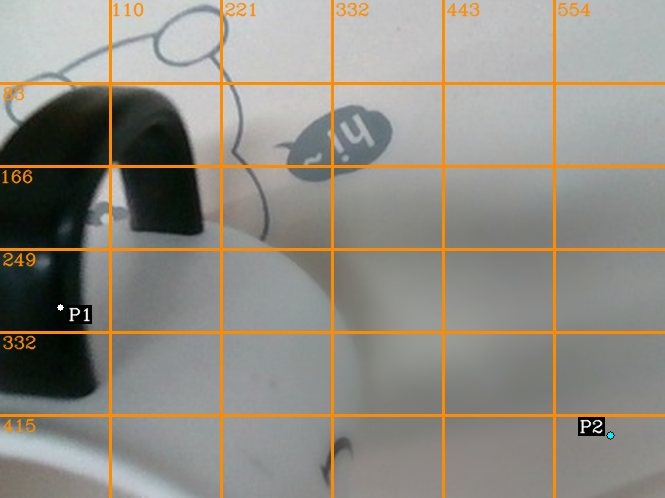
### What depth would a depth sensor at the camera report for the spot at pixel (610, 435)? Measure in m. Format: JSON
{"value_m": 0.207}

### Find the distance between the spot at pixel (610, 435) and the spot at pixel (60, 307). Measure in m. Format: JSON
{"value_m": 0.170}

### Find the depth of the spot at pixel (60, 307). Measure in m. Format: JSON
{"value_m": 0.088}

